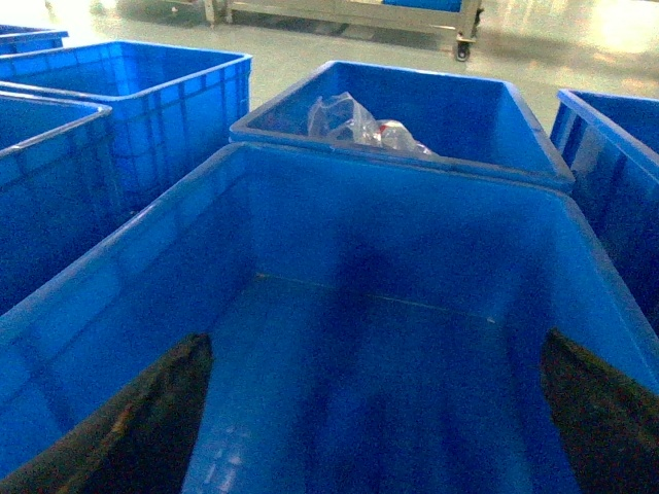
Comparing how far the spot at pixel 307,134 and the spot at pixel 396,184 are from the camera, the nearer is the spot at pixel 396,184.
The real-world distance between the spot at pixel 396,184 and the spot at pixel 365,437 is approximately 23 centimetres.
The camera is separated from the spot at pixel 179,147 by 65 centimetres.
